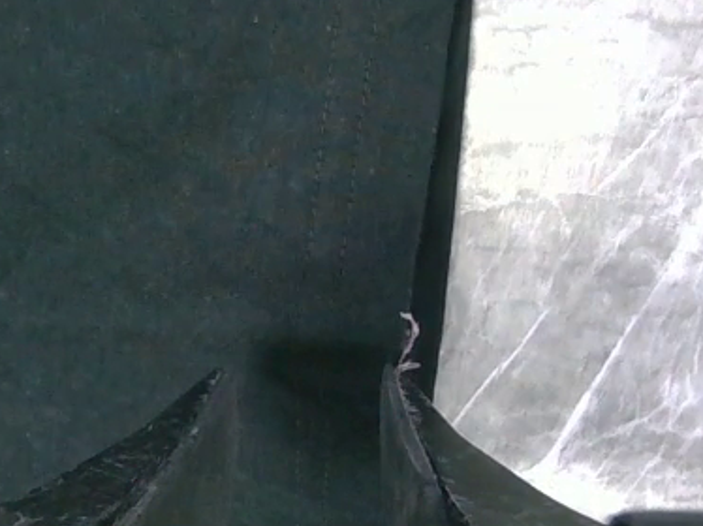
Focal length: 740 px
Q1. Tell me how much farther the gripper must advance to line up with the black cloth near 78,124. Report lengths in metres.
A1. 0.040 m.

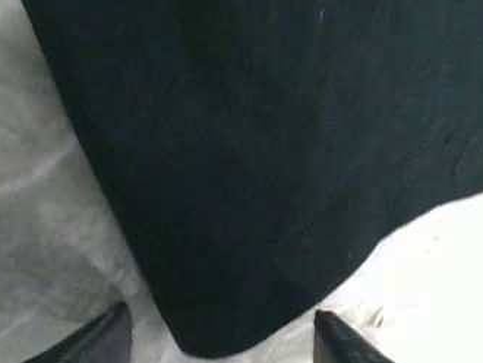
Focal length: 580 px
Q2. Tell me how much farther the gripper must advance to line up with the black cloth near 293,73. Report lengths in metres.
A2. 0.027 m.

